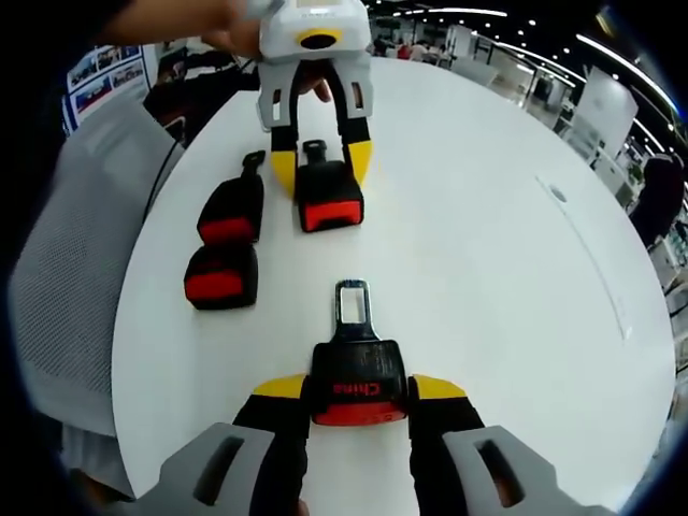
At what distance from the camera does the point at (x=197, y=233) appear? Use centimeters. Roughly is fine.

19cm

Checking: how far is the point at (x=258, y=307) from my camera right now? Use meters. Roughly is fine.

0.15m

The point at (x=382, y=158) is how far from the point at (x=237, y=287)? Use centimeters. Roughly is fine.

21cm

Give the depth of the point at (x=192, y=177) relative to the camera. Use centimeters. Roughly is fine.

24cm

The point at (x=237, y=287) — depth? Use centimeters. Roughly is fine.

13cm

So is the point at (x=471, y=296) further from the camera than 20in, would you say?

no

